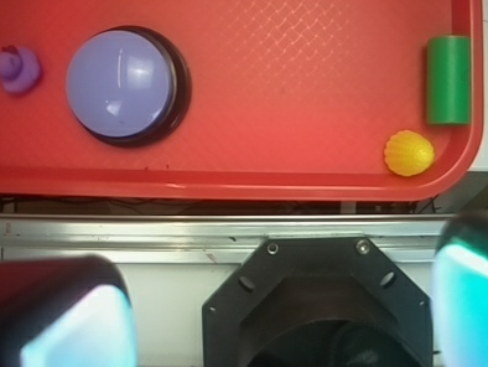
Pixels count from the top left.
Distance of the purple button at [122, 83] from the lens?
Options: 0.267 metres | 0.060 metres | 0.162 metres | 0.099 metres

0.267 metres

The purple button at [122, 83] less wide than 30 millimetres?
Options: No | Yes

No

